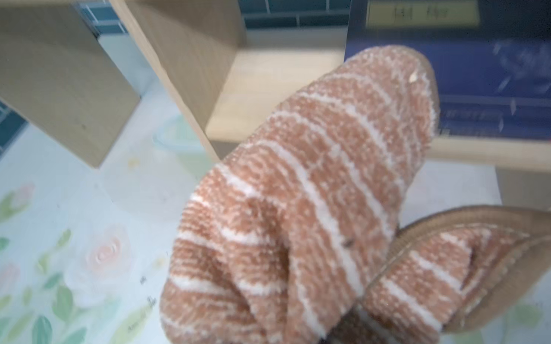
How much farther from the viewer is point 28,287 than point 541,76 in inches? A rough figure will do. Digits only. 6
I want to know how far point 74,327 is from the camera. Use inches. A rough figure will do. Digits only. 12
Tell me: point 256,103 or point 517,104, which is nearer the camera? point 517,104
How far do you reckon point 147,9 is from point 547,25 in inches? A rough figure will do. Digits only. 12
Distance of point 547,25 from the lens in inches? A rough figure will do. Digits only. 8
